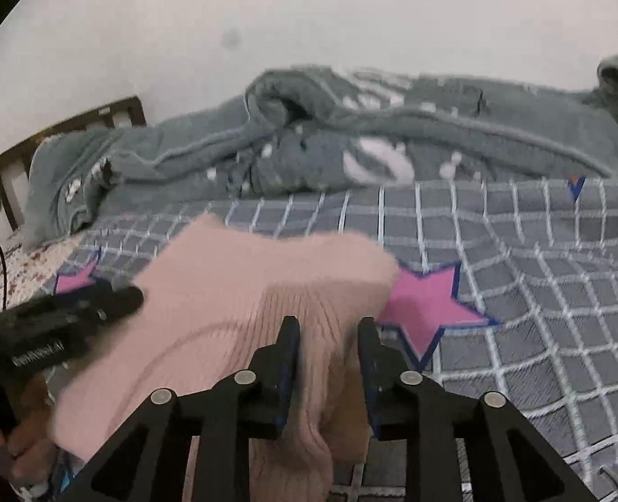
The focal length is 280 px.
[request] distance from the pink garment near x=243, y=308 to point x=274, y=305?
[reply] 27 millimetres
